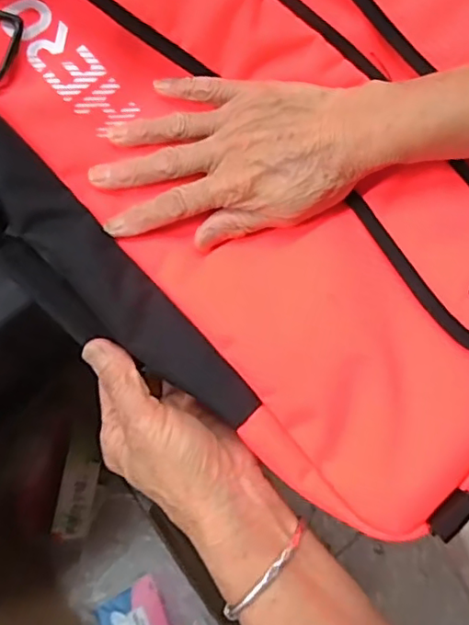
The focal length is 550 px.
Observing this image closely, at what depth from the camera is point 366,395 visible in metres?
0.332

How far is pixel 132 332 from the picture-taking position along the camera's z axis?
34.8cm

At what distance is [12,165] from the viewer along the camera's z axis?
1.103ft

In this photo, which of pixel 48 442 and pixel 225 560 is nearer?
pixel 225 560

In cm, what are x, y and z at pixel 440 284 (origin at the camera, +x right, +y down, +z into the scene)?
(12.6, -1.8, 32.8)

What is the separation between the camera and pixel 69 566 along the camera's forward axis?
99.8 centimetres

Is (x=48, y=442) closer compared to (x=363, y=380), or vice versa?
(x=363, y=380)

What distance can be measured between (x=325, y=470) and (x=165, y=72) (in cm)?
25.8

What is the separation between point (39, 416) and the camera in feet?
3.303

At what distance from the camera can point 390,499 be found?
325 millimetres

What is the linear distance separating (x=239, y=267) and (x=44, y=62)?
0.175 meters

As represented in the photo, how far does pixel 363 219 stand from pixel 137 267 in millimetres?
146

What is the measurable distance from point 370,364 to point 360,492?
0.222 feet

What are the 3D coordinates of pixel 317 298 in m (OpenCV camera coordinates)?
(0.052, -0.011, 0.337)

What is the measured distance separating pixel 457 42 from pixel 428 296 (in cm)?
17.0

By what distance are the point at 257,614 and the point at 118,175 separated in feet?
0.813

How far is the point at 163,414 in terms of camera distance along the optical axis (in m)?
0.336

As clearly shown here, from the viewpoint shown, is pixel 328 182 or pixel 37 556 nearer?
pixel 328 182

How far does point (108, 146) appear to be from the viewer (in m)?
0.353

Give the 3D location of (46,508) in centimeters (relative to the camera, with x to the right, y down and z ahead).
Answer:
(-29.0, 29.4, 102.9)

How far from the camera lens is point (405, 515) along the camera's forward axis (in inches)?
12.67
